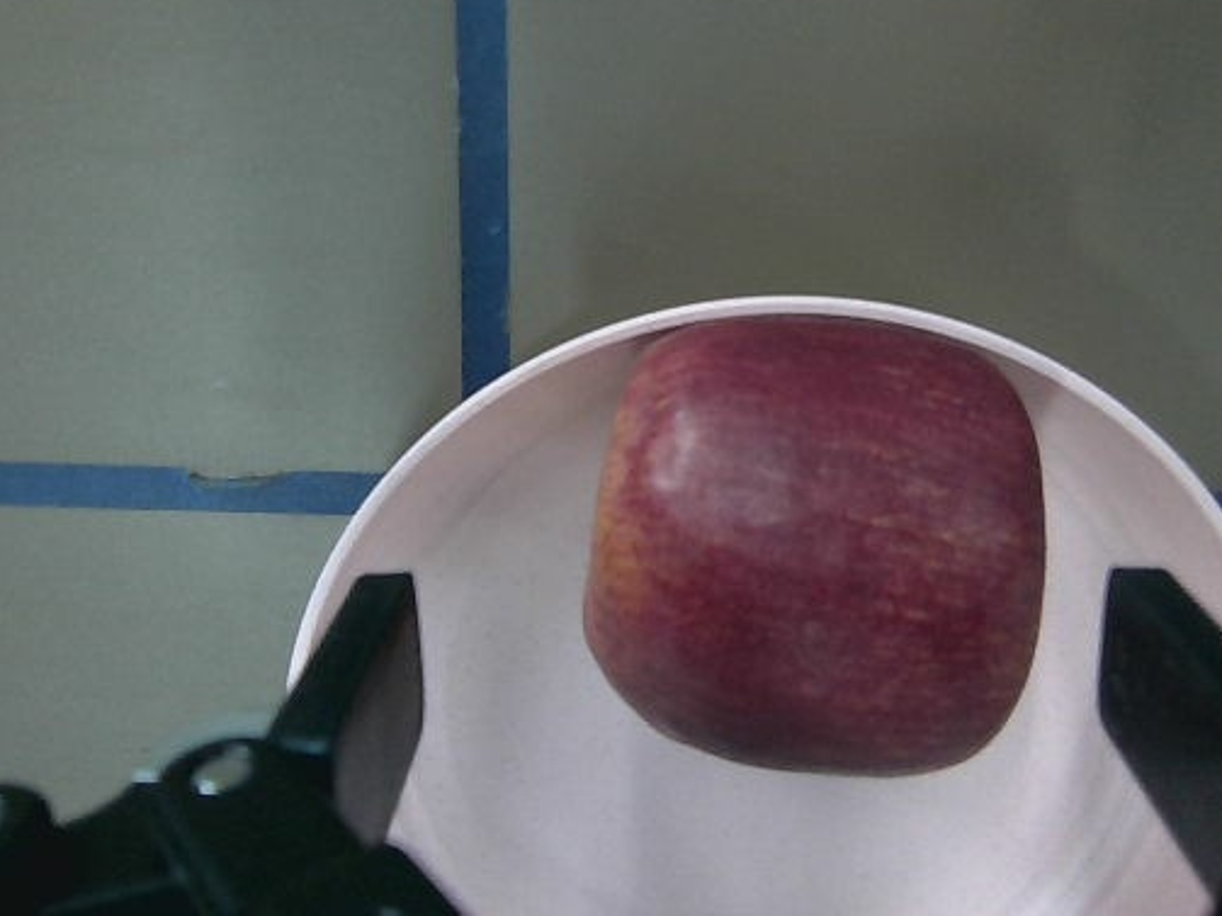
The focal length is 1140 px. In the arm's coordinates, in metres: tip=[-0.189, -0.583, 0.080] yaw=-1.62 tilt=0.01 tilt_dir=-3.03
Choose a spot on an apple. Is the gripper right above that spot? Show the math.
Apple: at (812, 540)
Spot straight below the gripper: (757, 604)
Error right in the picture ≈ 0.007 m
Error up in the picture ≈ 0.010 m
Picture right, in the arm's axes = (cos(yaw), sin(yaw)) = (cos(-1.62), sin(-1.62)) = (-0.049, -0.999)
Picture up, in the arm's axes = (-sin(yaw), cos(yaw)) = (0.999, -0.049)
Move = error right × picture right + error up × picture up = 0.007 × (-0.049, -0.999) + 0.010 × (0.999, -0.049) = (0.010, -0.007) m
Goal = tip + move = (-0.189, -0.583) + (0.010, -0.007) = (-0.179, -0.590) m
Length of the move = √(0.010² + (-0.007)²) = 0.012 m
Lined up (within 0.02 m)? 0.012 < 0.02, so yes
